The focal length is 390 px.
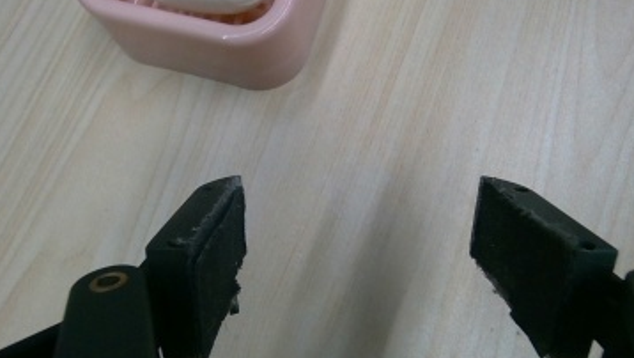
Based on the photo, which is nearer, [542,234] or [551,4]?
[542,234]

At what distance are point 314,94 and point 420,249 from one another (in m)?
0.074

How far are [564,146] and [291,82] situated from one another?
0.364ft

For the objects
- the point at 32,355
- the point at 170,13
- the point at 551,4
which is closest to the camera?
the point at 32,355

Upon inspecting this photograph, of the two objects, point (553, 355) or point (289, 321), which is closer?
point (553, 355)

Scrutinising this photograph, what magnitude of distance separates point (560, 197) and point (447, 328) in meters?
0.066

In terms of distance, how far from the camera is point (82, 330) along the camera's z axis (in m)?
0.056

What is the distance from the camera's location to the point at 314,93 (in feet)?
0.519

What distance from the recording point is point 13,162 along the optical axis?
0.161 metres

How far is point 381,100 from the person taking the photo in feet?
0.510

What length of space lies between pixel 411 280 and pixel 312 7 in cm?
11.0

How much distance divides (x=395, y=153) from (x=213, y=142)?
0.241 ft

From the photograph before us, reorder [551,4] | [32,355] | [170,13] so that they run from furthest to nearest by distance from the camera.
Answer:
[551,4] > [170,13] > [32,355]

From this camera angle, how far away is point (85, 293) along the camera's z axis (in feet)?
0.210

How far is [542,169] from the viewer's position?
0.145m

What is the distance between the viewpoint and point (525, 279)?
0.078 meters

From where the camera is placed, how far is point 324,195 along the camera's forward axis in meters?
0.149

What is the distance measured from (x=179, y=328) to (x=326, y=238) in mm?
81

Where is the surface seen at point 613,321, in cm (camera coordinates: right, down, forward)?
(5.1, 2.4, 6.4)

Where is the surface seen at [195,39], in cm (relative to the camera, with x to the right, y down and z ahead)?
(-4.2, -4.9, 13.5)

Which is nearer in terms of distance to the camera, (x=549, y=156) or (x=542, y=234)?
(x=542, y=234)

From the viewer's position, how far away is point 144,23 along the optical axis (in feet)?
0.443

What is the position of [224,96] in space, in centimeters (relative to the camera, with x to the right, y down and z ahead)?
(-3.9, -3.4, 16.1)
